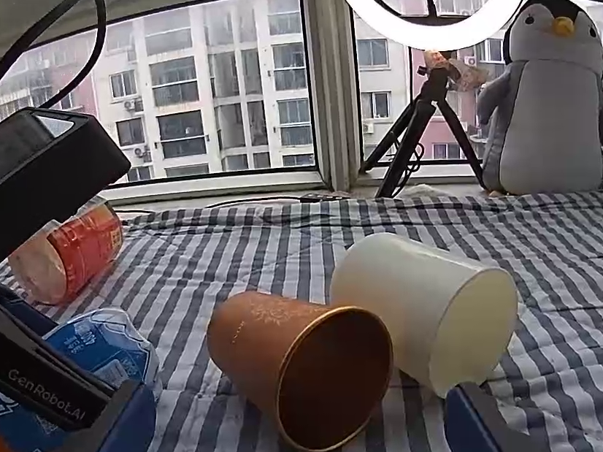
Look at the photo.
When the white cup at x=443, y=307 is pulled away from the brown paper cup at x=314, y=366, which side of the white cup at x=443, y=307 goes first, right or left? right
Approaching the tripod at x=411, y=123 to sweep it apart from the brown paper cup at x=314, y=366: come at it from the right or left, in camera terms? left
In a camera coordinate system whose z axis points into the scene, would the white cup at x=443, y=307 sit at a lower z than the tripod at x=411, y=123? yes
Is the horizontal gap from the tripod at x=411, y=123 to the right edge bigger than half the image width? no
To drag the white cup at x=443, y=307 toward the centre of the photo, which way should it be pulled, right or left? left
